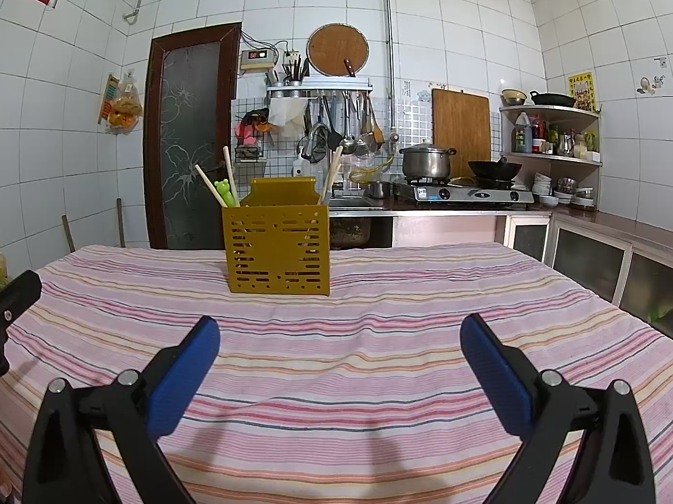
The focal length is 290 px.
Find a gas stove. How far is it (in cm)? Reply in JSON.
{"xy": [420, 191], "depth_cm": 125.8}
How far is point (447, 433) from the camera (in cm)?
16.8
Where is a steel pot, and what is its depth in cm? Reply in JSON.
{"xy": [423, 159], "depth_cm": 133.9}
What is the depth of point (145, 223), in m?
1.679
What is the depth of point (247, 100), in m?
1.569
